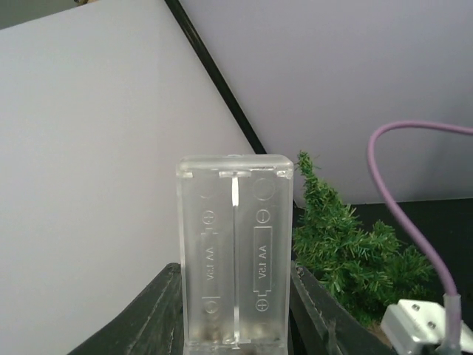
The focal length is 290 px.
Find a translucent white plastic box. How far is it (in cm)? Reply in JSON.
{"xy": [235, 197], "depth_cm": 8.3}
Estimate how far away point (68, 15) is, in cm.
70.5
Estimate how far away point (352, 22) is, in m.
0.73
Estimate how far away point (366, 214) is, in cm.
94.7
